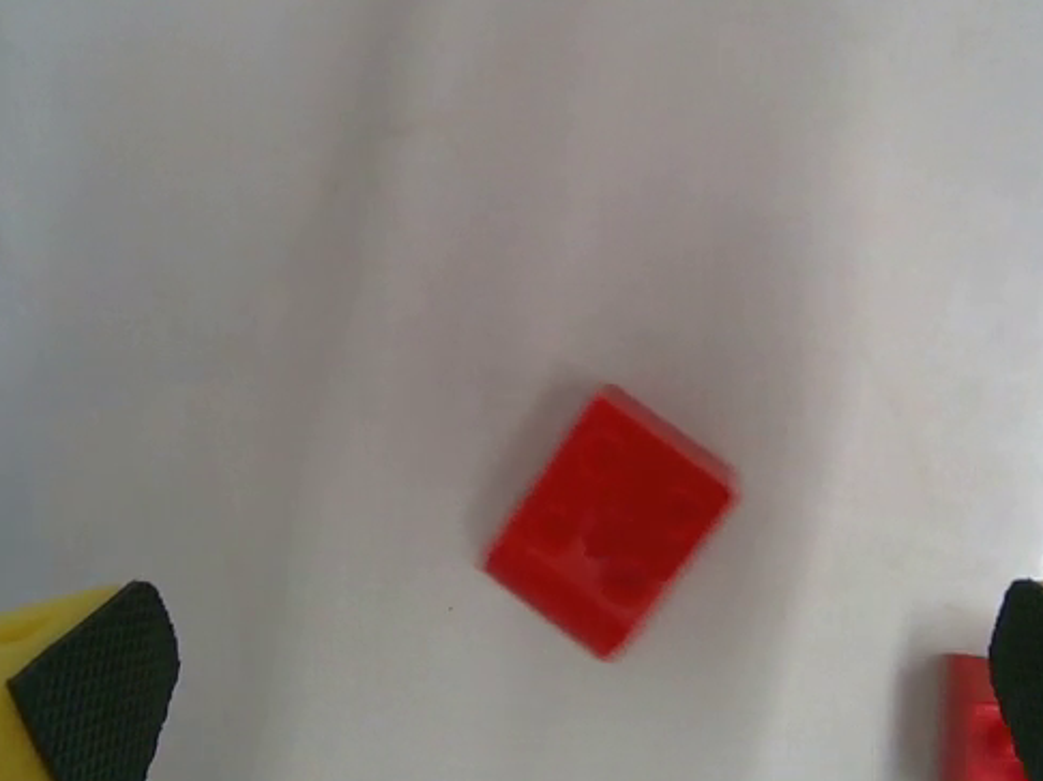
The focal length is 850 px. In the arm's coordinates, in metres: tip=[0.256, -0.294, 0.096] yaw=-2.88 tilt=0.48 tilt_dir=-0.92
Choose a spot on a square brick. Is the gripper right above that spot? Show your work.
Square brick: pixel (608, 522)
Spot straight below the gripper: (643, 503)
Gap right in the image ≈ -0.006 m
Gap up in the image ≈ -0.004 m
Image right, in the arm's axes = (cos(yaw), sin(yaw)) = (cos(-2.88), sin(-2.88)) = (-0.966, -0.259)
Image up, in the arm's axes = (-sin(yaw), cos(yaw)) = (0.259, -0.966)
Move = gap right × image right + gap up × image up = -0.006 × (-0.966, -0.259) + (-0.004) × (0.259, -0.966) = (0.005, 0.005) m
New position = tip + move = (0.256, -0.294) + (0.005, 0.005) = (0.261, -0.289) m
Length of the move = √(0.005² + 0.005²) = 0.007 m
Lined up (within 0.02 m)? 0.007 < 0.02, so yes
